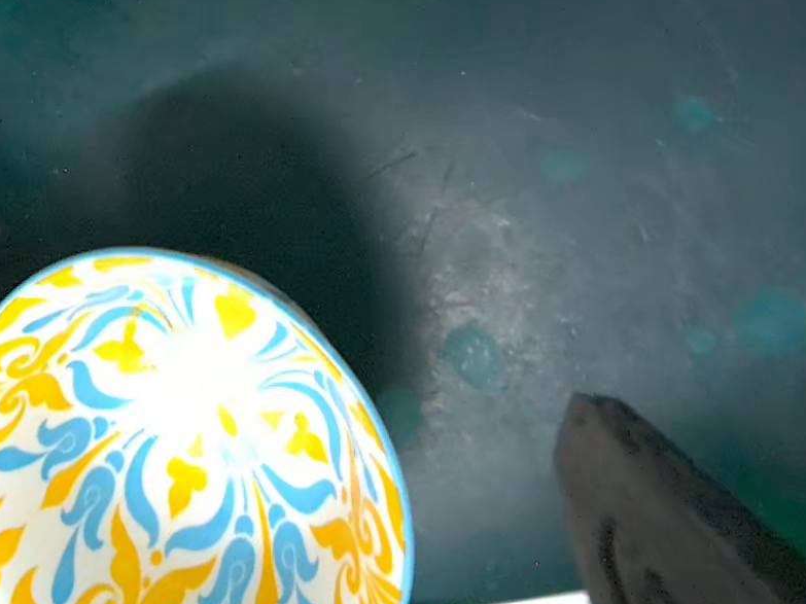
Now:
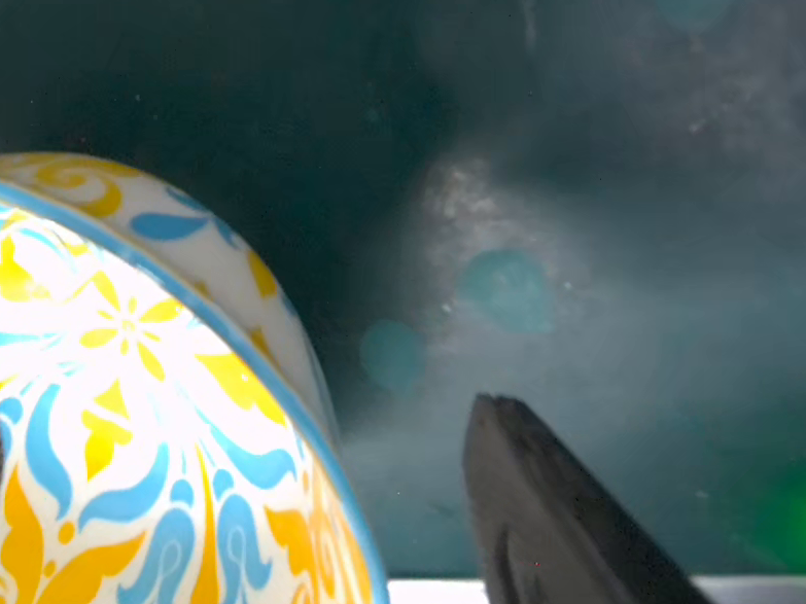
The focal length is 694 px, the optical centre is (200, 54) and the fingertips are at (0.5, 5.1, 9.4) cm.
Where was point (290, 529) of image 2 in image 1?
[332, 533]
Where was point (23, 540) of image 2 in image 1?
[125, 561]
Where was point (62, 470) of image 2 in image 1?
[151, 510]
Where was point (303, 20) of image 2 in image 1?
[334, 175]
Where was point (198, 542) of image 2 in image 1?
[258, 560]
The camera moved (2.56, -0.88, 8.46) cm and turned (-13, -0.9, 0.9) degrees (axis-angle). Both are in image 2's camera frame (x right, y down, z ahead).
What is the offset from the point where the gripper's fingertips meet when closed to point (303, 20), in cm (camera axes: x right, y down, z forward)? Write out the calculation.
Same point in image 1: (334, 175)
Lens distortion: small
With the camera's turn undone = (334, 175) rotated by (13, 0.9, -0.9) degrees = (344, 14)
Shift in x = 344 - 303 = 41 px
Pixels from centre = 344 - 200 = 144 px
Depth = (focal length · move right - pixels from centre · move ahead) / shift = (694 · 2.56 - 144 · 8.46) / 41 = (1776.64 - 1218.24) / 41 = 558.4 / 41 = 13.6 cm
Right of the camera = (x - centre x) · depth / focal length = (303 - 200) · 13.6 / 694 = 2.0 cm
Down from the camera = (y - centre y) · depth / focal length = (20 - 54) · 13.6 / 694 = -0.7 cm
Offset = (right, down, depth) - fingertips = (2.0, -0.7, 13.6) - (0.5, 5.1, 9.4) = (1.5, -5.8, 4.2) cm
Would closing now pinch that exact spot? no
